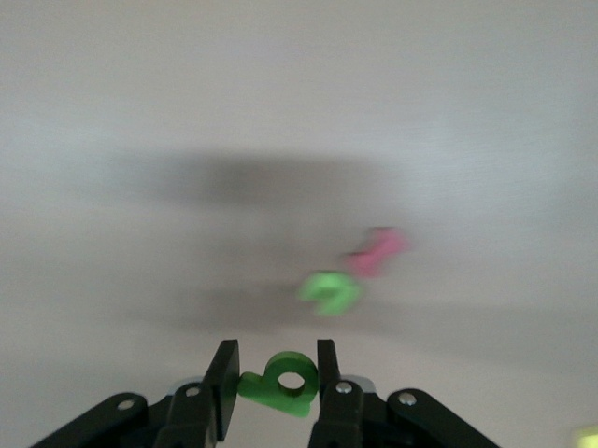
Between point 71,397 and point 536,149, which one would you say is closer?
point 536,149

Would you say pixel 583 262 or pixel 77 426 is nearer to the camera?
pixel 77 426

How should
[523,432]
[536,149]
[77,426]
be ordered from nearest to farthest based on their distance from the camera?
[77,426] < [536,149] < [523,432]

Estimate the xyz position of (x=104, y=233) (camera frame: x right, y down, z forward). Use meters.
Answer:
(-0.133, 0.006, 0.242)

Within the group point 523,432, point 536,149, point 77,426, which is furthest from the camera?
point 523,432

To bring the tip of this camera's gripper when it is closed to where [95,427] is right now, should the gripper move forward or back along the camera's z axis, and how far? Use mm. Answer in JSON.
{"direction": "back", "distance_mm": 67}

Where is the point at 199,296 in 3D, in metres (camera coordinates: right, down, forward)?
(-0.067, 0.047, 0.240)

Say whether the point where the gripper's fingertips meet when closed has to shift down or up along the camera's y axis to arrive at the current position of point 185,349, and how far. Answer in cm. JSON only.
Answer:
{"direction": "down", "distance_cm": 2.5}

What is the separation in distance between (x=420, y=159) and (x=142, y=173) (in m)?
0.174

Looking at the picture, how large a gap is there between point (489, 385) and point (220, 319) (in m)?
0.176

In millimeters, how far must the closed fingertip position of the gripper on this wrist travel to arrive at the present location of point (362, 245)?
89

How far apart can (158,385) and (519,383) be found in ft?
0.782

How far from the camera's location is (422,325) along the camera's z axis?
0.736 feet

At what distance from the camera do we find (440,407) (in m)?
0.104

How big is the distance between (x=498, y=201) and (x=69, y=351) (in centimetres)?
30.4

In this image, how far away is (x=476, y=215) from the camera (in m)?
0.212

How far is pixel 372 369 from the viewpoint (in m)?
0.232

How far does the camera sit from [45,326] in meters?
0.257

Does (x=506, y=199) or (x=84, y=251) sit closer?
(x=506, y=199)

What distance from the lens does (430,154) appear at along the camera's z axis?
0.690 feet

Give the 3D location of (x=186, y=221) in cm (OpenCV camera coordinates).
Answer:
(-7.4, -0.2, 23.4)

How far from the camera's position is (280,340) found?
0.777 feet

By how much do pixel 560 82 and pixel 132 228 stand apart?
0.270m

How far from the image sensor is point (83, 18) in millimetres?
224

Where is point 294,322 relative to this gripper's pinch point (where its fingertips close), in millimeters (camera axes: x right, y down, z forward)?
(7, 3, 70)

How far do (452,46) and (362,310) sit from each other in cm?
16.3

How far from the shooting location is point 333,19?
0.677 feet
